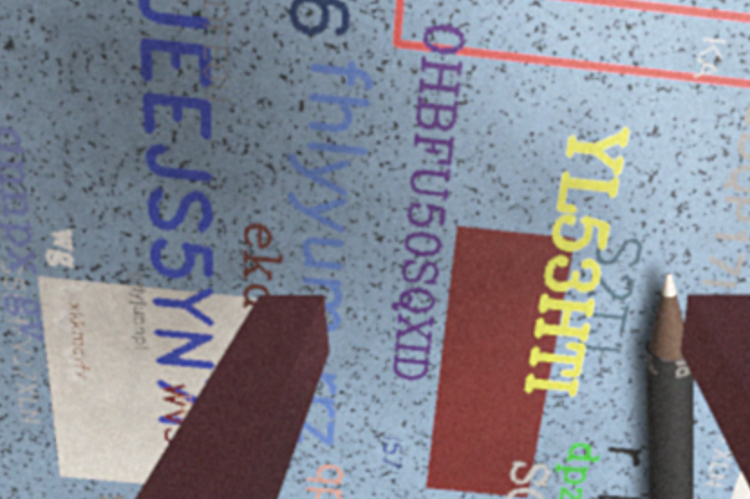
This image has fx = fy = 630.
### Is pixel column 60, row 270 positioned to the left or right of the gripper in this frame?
I'd say left.

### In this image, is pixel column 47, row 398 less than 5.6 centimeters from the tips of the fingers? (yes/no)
no

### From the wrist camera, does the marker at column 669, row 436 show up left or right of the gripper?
The marker at column 669, row 436? right.

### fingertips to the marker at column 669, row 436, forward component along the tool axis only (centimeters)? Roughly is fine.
3 centimeters or so.

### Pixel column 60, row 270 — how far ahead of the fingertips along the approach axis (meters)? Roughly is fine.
Pixel column 60, row 270: 0.04 meters.

